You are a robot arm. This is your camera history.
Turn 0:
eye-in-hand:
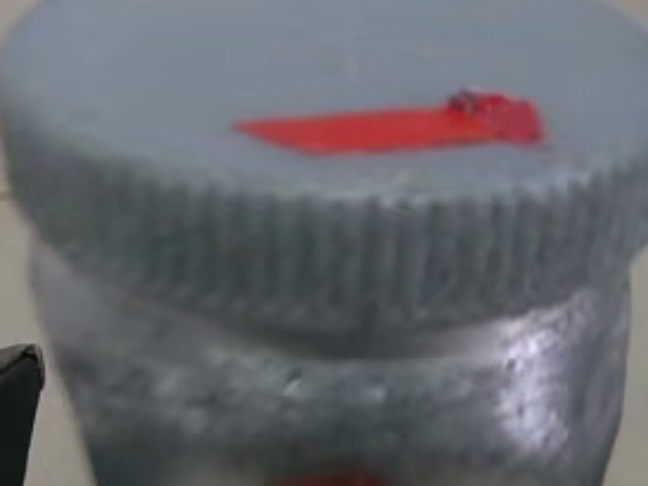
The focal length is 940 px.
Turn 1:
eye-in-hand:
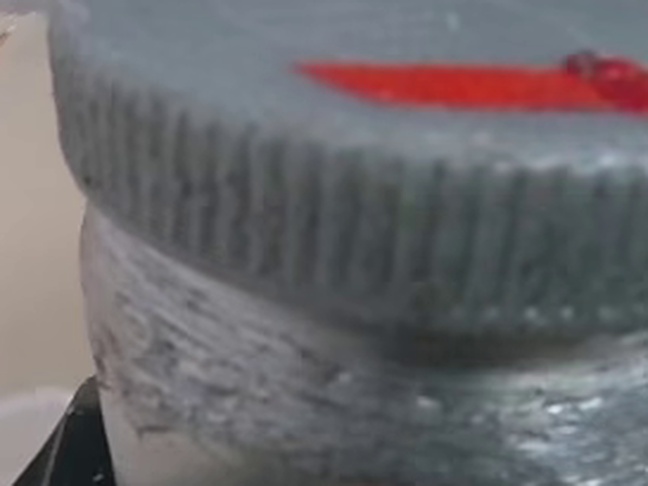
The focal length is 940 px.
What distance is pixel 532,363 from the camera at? 2.0 in
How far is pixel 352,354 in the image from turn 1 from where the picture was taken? 2.0 in
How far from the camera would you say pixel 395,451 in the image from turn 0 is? 2.5 in
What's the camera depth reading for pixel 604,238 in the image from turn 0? 2.5 in
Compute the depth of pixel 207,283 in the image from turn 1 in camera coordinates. 2.1 in
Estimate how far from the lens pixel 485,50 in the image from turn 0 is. 2.7 in
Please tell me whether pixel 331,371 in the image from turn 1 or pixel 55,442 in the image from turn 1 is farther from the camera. pixel 55,442 in the image from turn 1
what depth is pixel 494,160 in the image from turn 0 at 2.2 in
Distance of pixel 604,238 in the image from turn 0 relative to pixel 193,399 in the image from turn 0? 1.2 in
